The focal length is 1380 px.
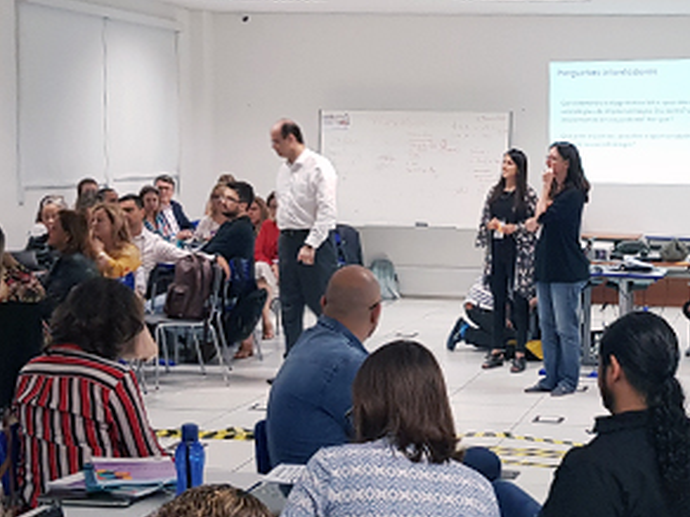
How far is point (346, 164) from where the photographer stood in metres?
14.4

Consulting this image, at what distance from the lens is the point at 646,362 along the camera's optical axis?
290cm

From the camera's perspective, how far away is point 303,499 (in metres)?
2.66

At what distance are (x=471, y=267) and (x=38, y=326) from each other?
766cm

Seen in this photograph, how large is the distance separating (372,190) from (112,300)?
33.4 ft

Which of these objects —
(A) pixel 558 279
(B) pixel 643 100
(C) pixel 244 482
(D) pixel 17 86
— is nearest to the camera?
(C) pixel 244 482

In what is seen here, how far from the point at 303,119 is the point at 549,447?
8.06 meters

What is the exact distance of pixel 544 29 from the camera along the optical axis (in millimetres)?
13876

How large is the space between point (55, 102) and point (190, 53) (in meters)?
3.02

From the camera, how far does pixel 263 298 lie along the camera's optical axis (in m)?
9.73

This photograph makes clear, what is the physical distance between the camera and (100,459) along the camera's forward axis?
3913mm

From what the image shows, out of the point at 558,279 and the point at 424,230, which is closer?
the point at 558,279

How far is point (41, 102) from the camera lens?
11462 millimetres

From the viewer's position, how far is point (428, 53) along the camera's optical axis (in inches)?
561

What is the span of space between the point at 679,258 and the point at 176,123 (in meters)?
5.28

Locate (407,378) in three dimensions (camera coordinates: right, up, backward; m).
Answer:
(0.13, -0.24, -2.78)

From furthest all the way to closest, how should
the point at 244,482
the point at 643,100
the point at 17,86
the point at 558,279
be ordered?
1. the point at 643,100
2. the point at 17,86
3. the point at 558,279
4. the point at 244,482

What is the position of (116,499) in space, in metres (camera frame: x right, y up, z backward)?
(-0.57, -0.61, -3.59)

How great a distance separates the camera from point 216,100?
14.9 metres

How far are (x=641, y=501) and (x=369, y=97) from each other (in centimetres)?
1188

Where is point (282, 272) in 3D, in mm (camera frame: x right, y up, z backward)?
(-389, -91, -8882)

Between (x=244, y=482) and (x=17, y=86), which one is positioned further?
(x=17, y=86)

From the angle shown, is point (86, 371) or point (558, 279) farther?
point (558, 279)
